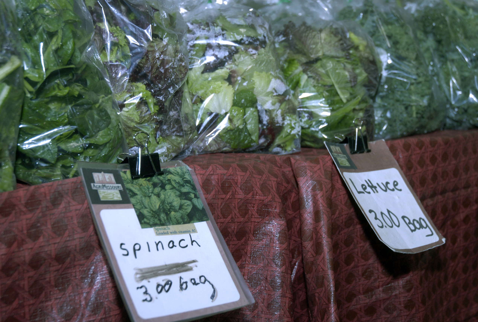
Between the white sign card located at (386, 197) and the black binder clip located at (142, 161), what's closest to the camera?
the black binder clip
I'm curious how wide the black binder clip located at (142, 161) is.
around 3.6 centimetres
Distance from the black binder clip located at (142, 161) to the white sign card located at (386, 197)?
around 36.0 centimetres
